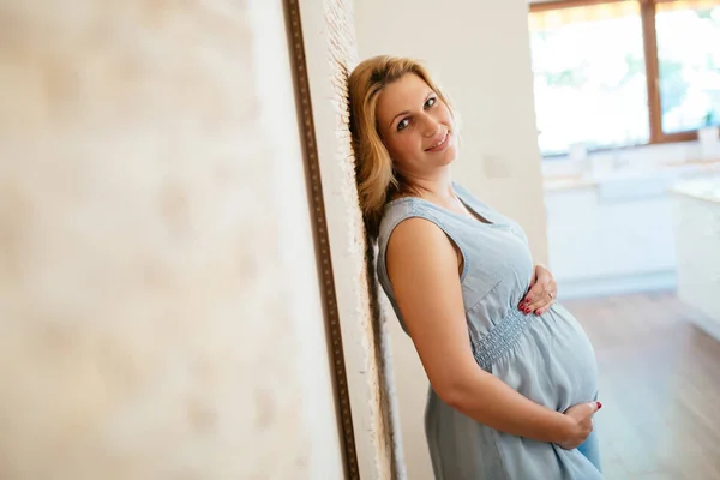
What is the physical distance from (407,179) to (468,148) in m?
0.78

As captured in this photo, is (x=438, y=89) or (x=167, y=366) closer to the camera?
(x=167, y=366)

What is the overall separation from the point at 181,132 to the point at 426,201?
80 centimetres

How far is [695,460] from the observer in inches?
96.4

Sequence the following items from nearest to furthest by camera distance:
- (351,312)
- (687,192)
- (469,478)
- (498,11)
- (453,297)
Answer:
(351,312) < (453,297) < (469,478) < (498,11) < (687,192)

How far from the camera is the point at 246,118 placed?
1.43 ft

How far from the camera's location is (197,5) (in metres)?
0.33

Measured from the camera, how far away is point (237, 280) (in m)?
0.37

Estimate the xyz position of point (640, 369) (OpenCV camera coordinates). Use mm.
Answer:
(1606, 740, 3408)

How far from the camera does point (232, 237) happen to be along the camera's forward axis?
0.37 meters

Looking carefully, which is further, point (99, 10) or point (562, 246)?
point (562, 246)

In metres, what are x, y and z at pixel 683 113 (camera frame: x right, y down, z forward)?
(2.89, -1.13, 5.32)

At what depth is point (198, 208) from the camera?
32cm

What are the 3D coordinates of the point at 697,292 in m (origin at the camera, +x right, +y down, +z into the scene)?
(2.16, 0.33, 3.81)

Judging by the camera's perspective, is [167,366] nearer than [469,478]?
Yes

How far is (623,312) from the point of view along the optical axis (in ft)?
14.6

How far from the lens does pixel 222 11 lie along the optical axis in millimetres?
387

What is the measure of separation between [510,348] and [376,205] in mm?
373

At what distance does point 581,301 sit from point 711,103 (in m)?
2.20

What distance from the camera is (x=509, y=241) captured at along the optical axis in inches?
43.9

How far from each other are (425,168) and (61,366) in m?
0.99

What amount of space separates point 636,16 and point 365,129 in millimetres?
5065

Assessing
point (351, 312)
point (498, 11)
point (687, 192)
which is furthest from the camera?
point (687, 192)
